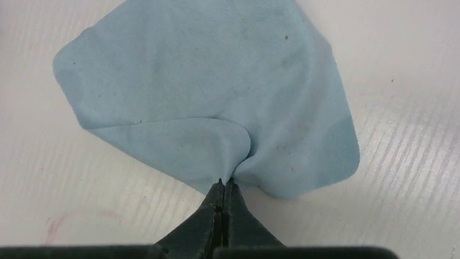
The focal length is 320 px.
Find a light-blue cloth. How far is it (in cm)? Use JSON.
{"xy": [207, 78], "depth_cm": 14.7}
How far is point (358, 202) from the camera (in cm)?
14.5
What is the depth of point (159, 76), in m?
0.151
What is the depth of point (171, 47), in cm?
14.8
